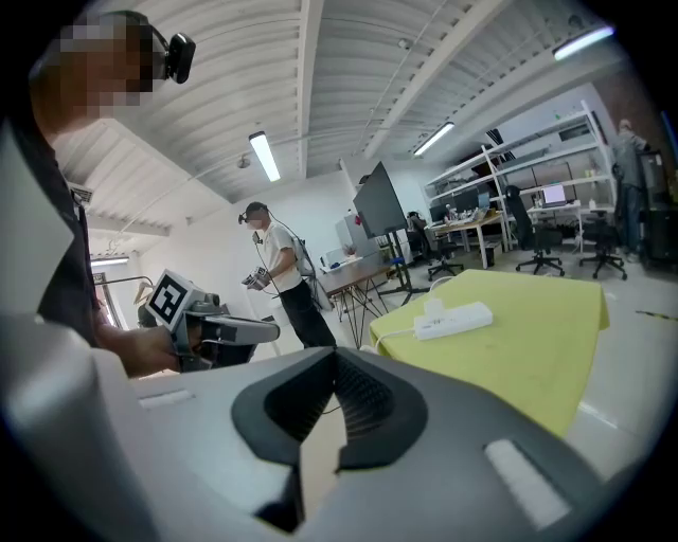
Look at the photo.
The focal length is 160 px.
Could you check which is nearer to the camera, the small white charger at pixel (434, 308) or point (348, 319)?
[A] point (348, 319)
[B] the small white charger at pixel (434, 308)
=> B
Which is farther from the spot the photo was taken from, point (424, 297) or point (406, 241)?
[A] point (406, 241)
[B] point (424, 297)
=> A
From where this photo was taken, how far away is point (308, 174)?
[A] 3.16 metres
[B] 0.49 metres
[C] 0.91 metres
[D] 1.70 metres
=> A
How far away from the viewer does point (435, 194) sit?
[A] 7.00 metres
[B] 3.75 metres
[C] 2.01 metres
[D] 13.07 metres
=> B
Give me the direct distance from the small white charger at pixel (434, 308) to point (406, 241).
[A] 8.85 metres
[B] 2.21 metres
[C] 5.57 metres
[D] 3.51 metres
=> D
